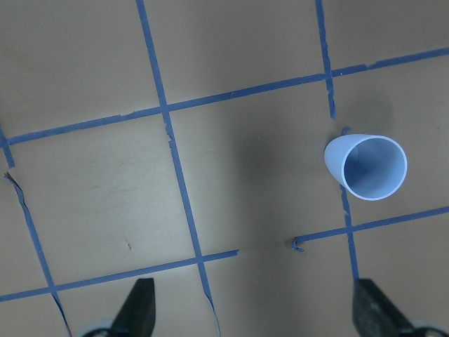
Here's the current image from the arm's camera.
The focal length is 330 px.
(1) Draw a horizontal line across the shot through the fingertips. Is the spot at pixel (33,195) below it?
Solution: no
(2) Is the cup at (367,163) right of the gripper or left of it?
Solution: right
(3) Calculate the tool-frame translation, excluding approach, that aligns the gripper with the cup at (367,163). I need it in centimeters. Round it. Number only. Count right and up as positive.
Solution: (19, 3)
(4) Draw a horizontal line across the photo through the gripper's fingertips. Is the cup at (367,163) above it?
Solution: yes
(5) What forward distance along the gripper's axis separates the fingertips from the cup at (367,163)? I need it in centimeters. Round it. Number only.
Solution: 31
